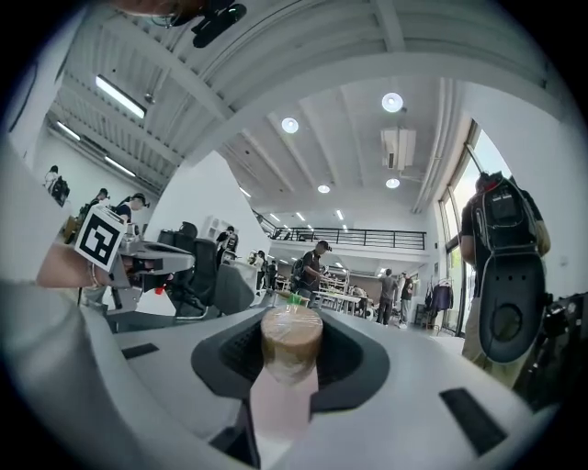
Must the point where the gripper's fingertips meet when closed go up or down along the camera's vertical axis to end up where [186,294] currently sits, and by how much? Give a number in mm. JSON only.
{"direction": "down", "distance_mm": 764}

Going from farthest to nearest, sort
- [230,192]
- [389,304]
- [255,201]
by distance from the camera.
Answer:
[255,201], [230,192], [389,304]

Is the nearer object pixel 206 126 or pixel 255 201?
pixel 206 126

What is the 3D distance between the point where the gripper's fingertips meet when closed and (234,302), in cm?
105.1

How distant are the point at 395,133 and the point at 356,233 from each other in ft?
14.799

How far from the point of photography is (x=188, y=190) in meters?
2.576

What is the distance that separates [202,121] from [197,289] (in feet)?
7.752

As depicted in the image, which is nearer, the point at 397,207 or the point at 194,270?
the point at 194,270

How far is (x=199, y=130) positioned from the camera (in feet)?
5.448

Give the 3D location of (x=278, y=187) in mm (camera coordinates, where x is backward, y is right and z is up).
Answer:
(-8442, -1021, 3215)

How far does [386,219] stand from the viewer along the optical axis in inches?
231.19

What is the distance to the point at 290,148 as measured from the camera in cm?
570.1

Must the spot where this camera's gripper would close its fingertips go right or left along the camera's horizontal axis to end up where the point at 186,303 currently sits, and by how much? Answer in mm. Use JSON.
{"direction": "left", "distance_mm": 1508}

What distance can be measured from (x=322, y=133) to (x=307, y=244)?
16.873 feet

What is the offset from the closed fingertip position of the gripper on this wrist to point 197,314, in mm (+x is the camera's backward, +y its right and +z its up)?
(-1426, -1338, -993)

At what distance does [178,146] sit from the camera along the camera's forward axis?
1972 mm

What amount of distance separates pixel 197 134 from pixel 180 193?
1252 mm

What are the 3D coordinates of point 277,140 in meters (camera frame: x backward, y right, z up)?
(-5.468, -0.767, 4.399)

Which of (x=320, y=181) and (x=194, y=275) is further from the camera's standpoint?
(x=320, y=181)

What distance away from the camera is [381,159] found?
4711mm

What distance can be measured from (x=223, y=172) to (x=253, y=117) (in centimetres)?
297.9

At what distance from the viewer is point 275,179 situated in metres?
7.768

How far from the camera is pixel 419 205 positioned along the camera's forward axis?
483.7 centimetres

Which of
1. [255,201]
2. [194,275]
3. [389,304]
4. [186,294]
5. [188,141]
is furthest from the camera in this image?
[255,201]

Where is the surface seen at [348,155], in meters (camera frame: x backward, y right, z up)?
(-5.335, 2.354, 3.642)

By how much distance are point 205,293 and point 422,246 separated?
7390 millimetres

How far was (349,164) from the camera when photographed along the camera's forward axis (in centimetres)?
579.9
